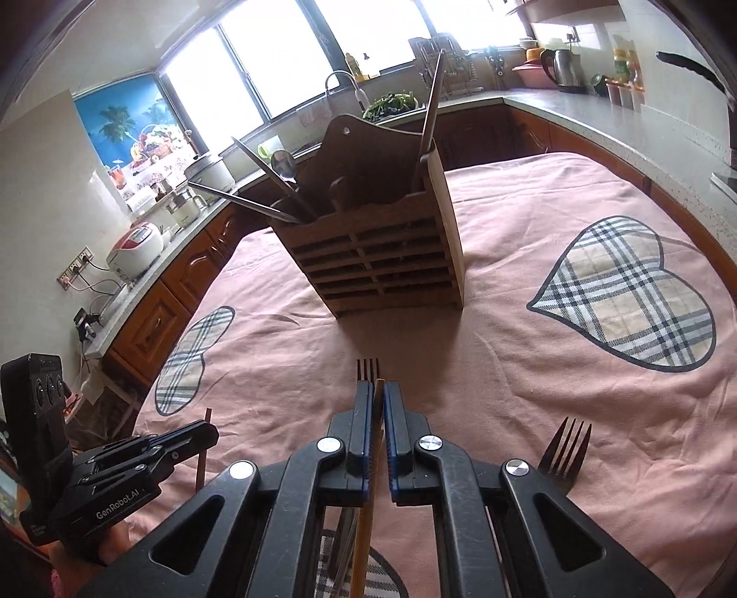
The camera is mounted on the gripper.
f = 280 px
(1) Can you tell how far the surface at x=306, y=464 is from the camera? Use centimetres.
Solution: 6.9 centimetres.
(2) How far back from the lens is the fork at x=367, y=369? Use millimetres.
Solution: 228 millimetres.
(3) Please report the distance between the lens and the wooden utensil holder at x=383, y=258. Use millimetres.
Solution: 230 millimetres.
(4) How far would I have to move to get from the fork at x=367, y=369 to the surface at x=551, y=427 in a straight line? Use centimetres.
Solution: 14.7 centimetres.
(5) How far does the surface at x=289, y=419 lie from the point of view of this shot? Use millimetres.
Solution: 234 millimetres.
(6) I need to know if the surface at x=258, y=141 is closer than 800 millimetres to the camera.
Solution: No.
